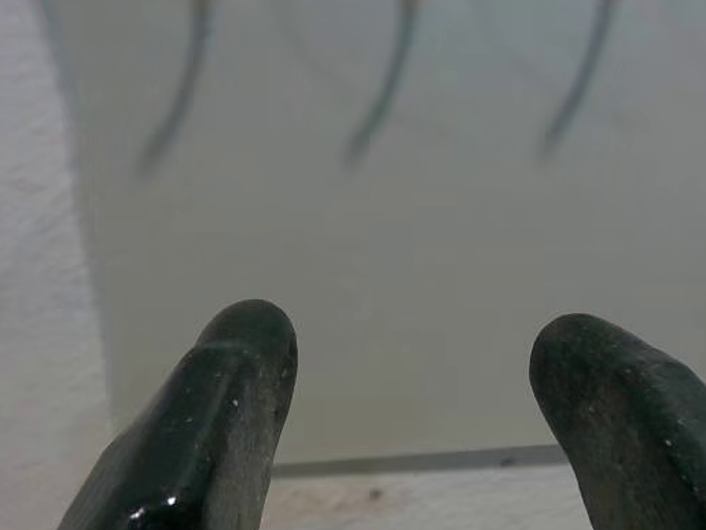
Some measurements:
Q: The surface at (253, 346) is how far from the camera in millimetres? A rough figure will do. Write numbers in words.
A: eighty-one millimetres
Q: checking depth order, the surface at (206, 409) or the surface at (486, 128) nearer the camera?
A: the surface at (206, 409)
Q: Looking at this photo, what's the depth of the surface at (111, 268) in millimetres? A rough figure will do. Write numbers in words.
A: one hundred ninety-three millimetres
